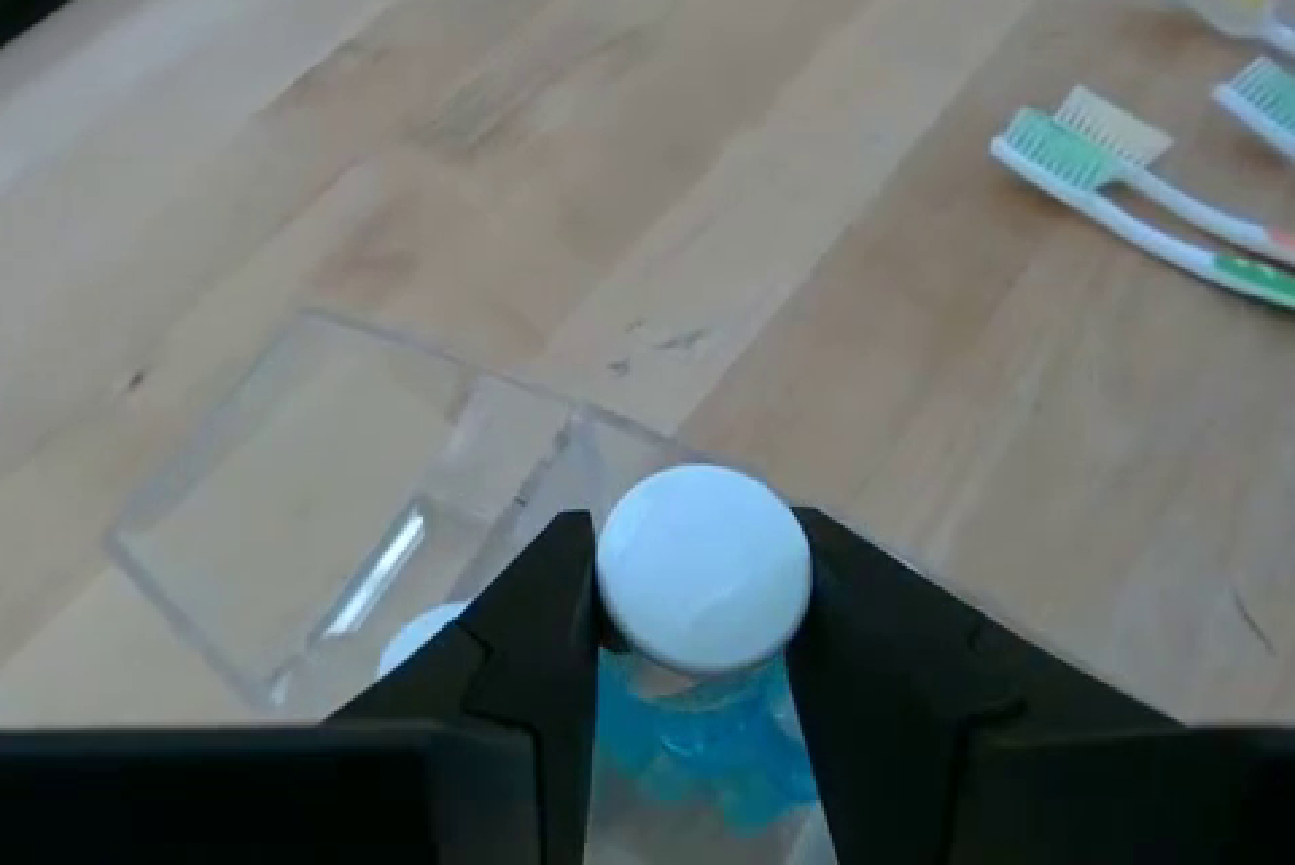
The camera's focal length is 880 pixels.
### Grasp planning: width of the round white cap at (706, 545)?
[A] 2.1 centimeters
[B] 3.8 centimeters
[A] 2.1 centimeters

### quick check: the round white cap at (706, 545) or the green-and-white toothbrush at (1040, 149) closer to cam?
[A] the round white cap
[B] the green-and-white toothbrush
[A] the round white cap

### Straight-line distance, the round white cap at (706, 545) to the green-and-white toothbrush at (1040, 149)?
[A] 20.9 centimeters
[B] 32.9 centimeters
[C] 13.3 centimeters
[A] 20.9 centimeters

